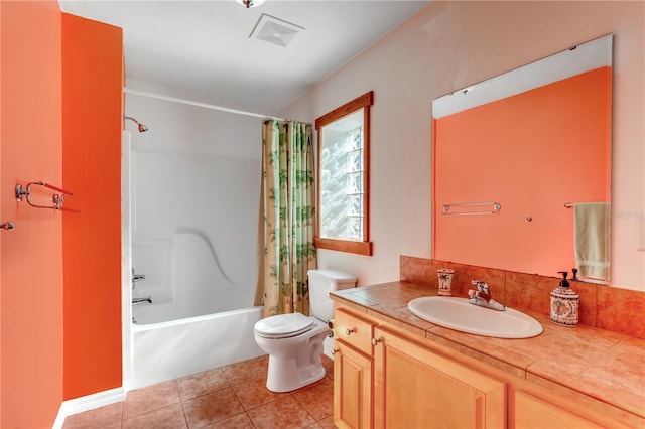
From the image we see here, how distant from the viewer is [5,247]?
1048mm

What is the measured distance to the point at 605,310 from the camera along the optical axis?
3.47 feet

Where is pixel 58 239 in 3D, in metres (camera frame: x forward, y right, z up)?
(1.69, -1.52, -0.14)

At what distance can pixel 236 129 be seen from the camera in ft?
11.1

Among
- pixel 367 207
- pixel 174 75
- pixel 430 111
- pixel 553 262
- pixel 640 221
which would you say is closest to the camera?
pixel 640 221

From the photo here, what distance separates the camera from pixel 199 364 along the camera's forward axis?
89.4 inches

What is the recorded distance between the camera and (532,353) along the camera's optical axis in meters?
0.86

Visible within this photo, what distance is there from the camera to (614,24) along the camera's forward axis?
3.49ft

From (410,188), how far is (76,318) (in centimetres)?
221

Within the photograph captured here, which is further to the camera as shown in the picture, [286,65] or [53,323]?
[286,65]

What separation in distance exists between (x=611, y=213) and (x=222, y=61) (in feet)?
8.58

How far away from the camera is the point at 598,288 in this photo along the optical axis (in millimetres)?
1081

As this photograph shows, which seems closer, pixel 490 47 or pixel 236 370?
pixel 490 47

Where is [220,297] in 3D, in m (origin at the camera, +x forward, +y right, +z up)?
(3.27, -1.14, -0.93)

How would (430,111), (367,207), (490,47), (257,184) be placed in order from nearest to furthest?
(490,47), (430,111), (367,207), (257,184)

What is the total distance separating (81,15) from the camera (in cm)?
189

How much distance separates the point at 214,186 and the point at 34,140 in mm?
1968

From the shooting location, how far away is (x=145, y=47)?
2205mm

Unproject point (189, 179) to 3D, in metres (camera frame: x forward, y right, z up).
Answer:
(3.13, -1.42, 0.37)

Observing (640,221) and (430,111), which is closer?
(640,221)

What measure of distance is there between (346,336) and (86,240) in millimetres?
1678

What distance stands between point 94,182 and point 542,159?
2430 millimetres

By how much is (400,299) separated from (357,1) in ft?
5.51
